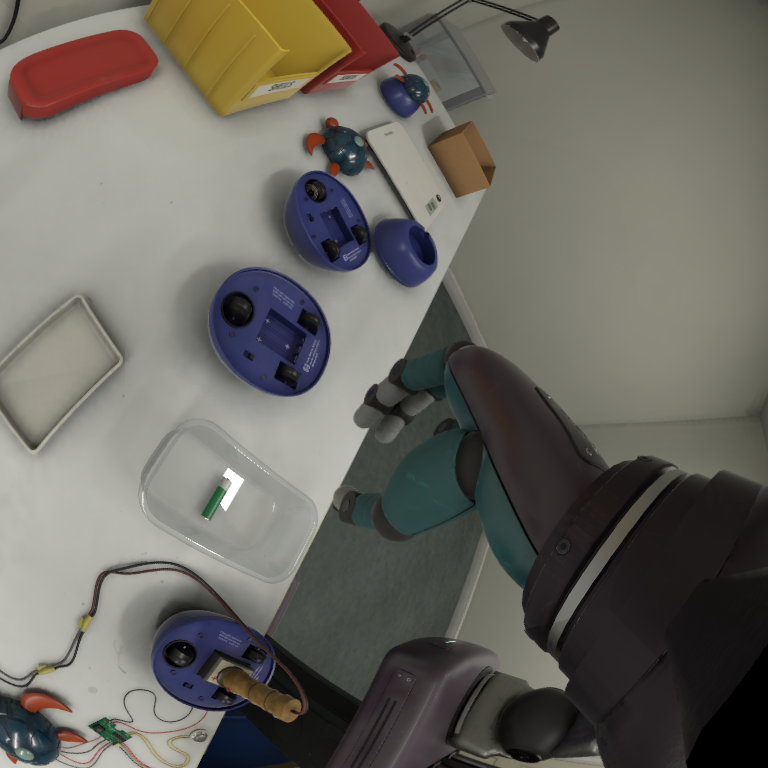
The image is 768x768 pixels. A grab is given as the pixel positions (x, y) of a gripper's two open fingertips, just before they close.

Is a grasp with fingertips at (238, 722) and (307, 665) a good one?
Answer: Yes

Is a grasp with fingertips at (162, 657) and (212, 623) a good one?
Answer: No

